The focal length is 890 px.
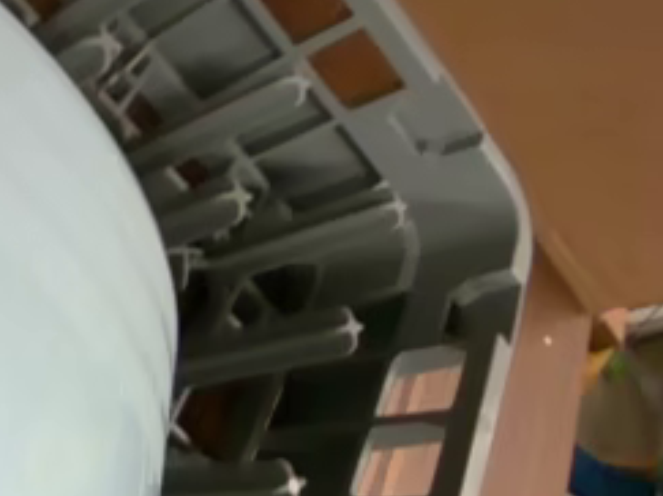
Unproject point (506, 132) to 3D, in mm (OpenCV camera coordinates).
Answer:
(98, -69, 559)

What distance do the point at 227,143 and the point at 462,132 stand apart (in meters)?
0.084

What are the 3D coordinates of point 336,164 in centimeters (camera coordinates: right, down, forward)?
(0.1, -3.2, 34.9)

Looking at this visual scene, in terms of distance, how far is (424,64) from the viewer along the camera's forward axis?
1.035 feet

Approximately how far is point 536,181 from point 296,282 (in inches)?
10.30

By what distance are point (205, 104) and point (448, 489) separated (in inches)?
6.20

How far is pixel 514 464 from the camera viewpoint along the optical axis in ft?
1.670

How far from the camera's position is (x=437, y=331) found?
321mm

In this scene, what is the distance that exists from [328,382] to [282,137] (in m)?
0.094

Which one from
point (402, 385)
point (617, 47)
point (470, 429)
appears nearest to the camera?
point (470, 429)

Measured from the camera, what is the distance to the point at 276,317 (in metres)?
0.348

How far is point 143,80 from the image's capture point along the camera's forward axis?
32.4 centimetres

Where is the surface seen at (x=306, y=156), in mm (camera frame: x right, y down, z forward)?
(-11, -35, 350)

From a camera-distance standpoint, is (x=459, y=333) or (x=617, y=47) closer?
(x=459, y=333)

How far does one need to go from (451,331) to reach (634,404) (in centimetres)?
258.9

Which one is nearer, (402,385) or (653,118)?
(402,385)

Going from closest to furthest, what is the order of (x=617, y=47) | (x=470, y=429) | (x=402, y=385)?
1. (x=470, y=429)
2. (x=402, y=385)
3. (x=617, y=47)

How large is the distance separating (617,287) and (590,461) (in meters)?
1.343

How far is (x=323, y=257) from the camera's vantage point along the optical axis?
35.3 cm

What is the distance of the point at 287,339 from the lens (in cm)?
27.5

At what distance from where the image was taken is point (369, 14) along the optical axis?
1.004 feet

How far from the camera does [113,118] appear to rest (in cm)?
31.0
